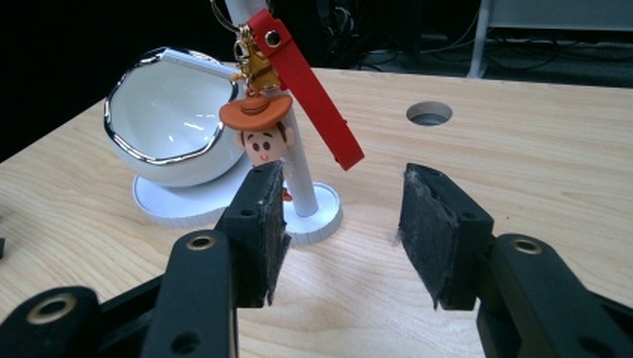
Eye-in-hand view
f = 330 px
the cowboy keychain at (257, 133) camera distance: 18.0 centimeters
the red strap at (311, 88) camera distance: 18.5 centimeters
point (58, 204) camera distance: 38.1 centimeters
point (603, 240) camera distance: 22.8 centimeters
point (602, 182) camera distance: 26.3 centimeters
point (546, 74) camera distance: 147.9 centimeters
